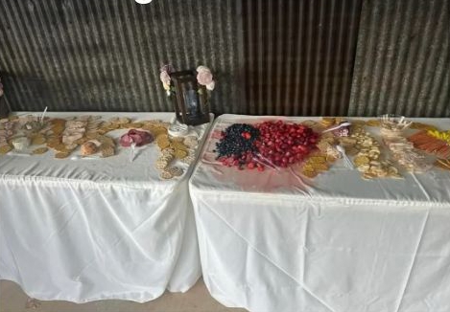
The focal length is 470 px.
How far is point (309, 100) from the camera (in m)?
3.155
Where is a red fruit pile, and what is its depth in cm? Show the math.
Location: (265, 144)
Edges: (215, 150), (317, 140)
Apparent size = sqrt((317 - 215)**2 + (150 - 140)**2) = 102 px
Actual size ~ 61.1 cm
Distance = focal length * actual size / apparent size = 470 * 61.1 / 102 = 281.5 cm
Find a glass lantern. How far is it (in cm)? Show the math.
Location: (189, 99)
Edges: (180, 72), (198, 123)
Apparent size = sqrt((198 - 180)**2 + (123 - 72)**2) = 54 px
Actual size ~ 35.3 cm
Distance = focal length * actual size / apparent size = 470 * 35.3 / 54 = 307.2 cm
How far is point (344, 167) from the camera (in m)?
2.674
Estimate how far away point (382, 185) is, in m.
2.519
